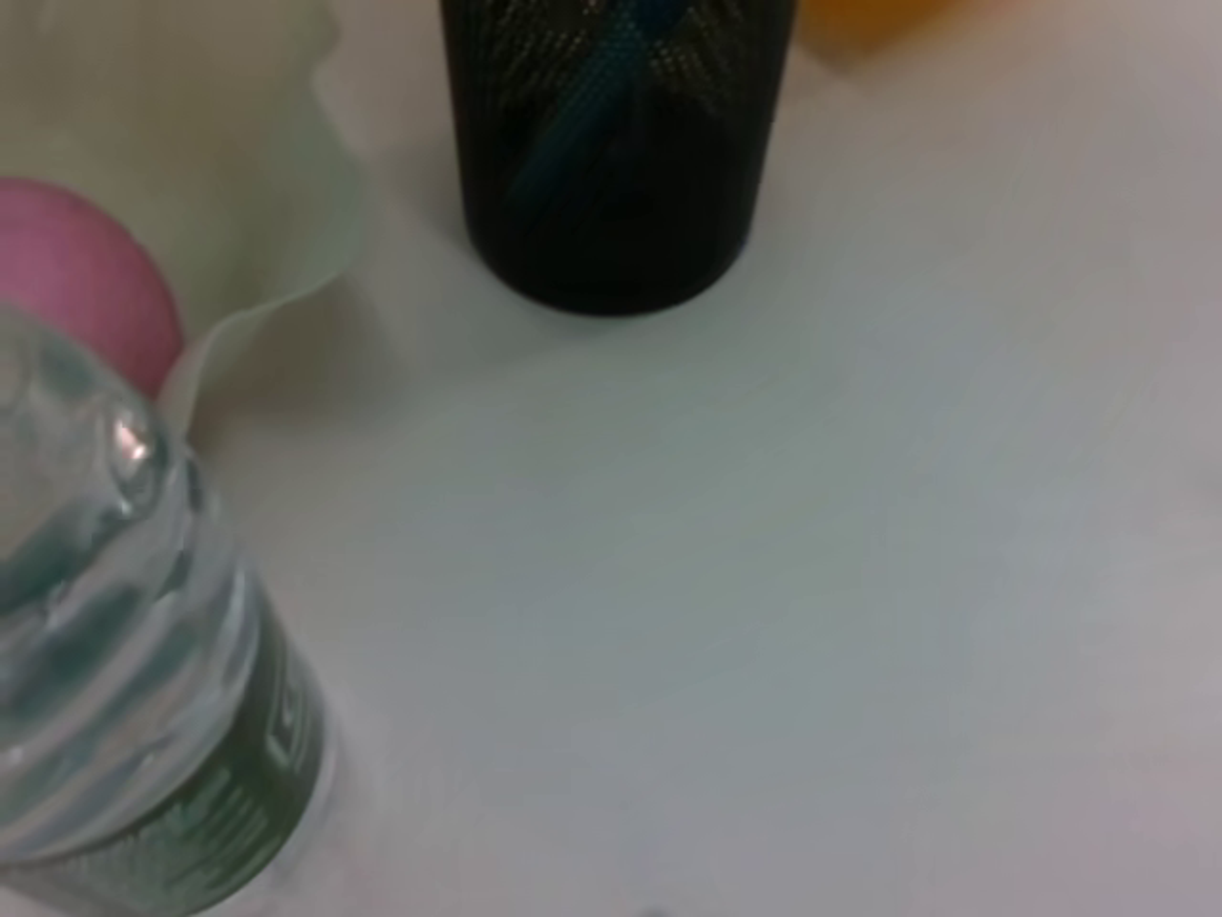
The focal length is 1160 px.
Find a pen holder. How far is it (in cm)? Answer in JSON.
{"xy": [611, 153], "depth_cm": 26.3}
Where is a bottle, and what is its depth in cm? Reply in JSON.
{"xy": [117, 705], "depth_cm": 14.9}
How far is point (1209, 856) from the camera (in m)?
0.239
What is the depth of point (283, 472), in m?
0.279
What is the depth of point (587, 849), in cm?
23.8
